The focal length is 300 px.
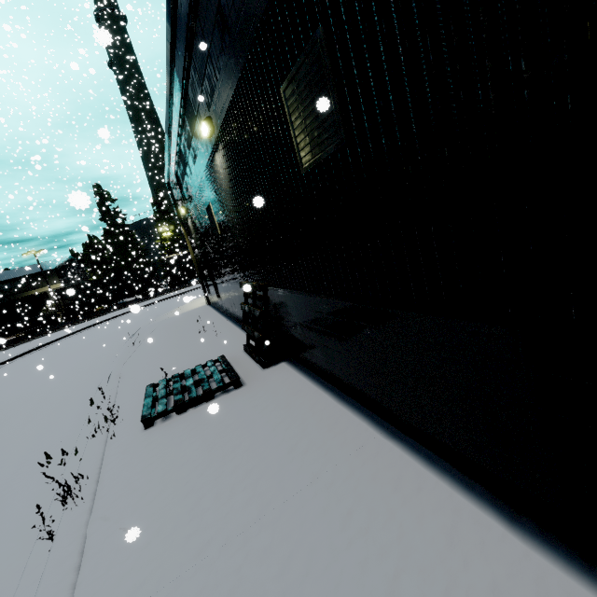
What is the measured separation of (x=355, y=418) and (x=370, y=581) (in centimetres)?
202

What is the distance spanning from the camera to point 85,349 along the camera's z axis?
17234mm

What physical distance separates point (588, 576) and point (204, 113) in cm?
934

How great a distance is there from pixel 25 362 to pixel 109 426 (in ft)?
59.1

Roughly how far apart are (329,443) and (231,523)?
1.42 m

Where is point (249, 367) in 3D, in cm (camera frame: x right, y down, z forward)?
(-118, 165, 720)

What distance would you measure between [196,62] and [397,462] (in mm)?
8499

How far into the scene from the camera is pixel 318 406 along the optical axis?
4766 mm

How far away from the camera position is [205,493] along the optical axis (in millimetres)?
3613

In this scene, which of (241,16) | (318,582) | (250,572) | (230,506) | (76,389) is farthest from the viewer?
(76,389)

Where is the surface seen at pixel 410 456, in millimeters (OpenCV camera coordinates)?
(1253, 1763, 3328)

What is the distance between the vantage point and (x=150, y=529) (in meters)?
3.33

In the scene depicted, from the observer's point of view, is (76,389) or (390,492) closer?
(390,492)

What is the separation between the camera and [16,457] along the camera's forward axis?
6.52 m

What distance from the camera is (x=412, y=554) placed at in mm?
2400

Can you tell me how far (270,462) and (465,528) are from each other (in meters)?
2.23

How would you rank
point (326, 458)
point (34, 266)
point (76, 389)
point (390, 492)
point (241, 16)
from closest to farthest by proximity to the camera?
1. point (390, 492)
2. point (326, 458)
3. point (241, 16)
4. point (76, 389)
5. point (34, 266)

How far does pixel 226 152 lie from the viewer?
6.34 meters

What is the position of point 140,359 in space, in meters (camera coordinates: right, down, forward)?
(-5.66, 2.19, 10.68)

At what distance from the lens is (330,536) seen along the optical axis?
2707mm

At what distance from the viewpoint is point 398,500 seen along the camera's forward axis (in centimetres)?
287

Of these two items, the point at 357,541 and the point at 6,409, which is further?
the point at 6,409

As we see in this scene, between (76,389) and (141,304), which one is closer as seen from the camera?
(76,389)
